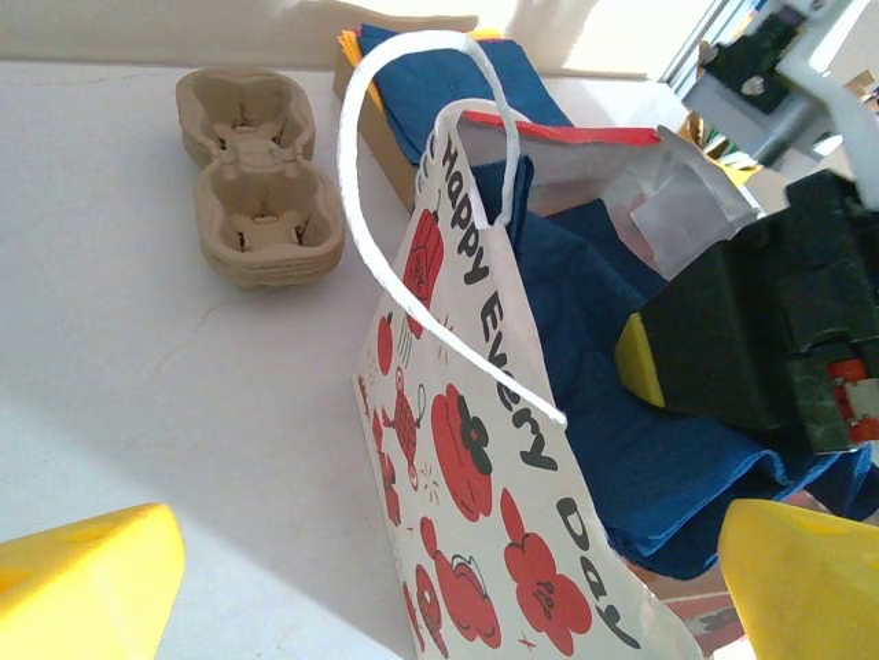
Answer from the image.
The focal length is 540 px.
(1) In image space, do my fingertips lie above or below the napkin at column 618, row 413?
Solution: In the shot, the fingertips are below the napkin at column 618, row 413.
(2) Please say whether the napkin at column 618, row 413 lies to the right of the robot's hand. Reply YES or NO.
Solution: YES
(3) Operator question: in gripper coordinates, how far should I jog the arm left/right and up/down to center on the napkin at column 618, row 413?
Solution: The gripper should go 2.5 in right and 1.6 in down.
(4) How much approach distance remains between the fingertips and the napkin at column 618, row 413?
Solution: Still 3.8 in.
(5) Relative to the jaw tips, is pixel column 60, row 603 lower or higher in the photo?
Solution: In the photo, pixel column 60, row 603 appears lower than the jaw tips.
